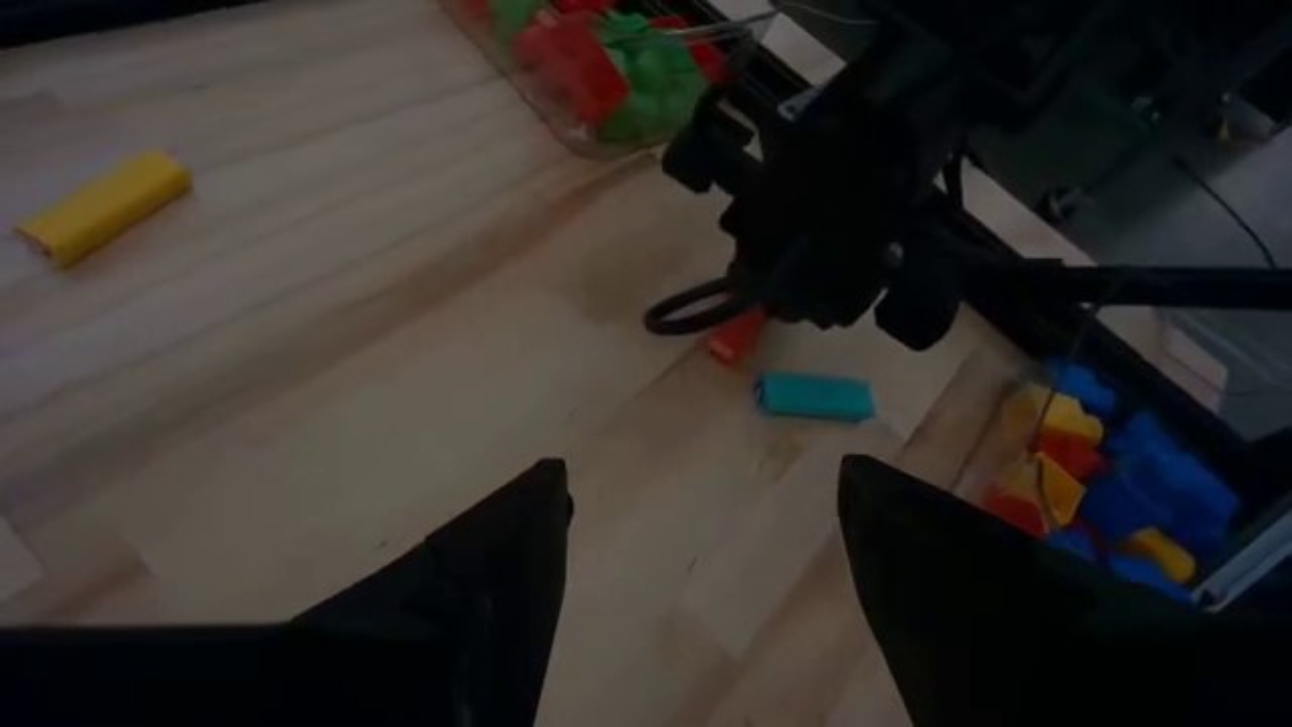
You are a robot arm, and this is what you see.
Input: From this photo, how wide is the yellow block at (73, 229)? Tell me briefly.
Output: A gripper closing on the yellow block at (73, 229) needs an opening of about 2.8 cm.
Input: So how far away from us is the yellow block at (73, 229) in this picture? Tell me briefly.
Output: The yellow block at (73, 229) sits 31.4 cm from the camera.
